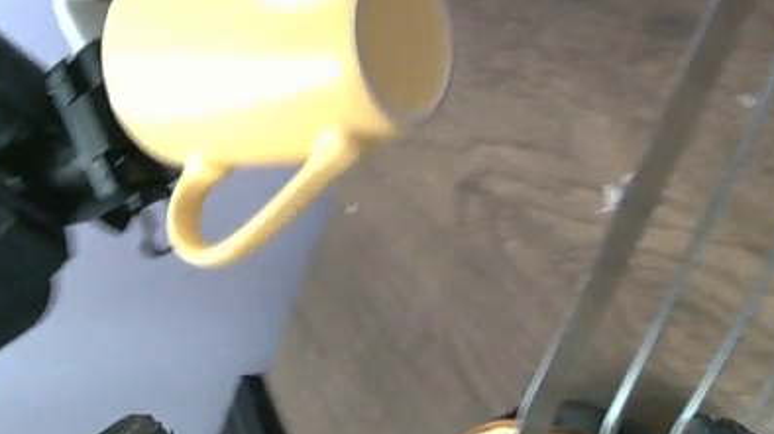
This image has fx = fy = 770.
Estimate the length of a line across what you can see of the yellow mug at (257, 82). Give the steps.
Actual span ≈ 11.8 cm
Edge pixels: (131, 137), (443, 2)
Span in the image = √((443 − 131)² + (137 − 2)²) = 340 px
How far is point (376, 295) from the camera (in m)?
0.602
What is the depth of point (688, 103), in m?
0.224
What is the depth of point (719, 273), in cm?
33.1
